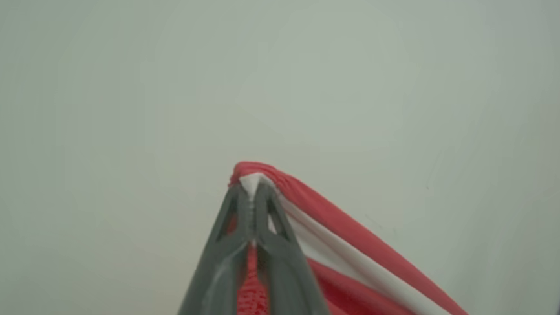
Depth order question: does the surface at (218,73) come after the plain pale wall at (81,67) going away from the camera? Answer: yes
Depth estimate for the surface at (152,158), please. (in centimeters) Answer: roughly 41.1 cm
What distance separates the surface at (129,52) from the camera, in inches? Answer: roughly 15.6 in
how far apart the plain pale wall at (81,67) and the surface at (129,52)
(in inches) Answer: roughly 2.5 in
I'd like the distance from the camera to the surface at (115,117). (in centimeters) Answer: roughly 38.6 cm
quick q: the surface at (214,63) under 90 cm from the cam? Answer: yes
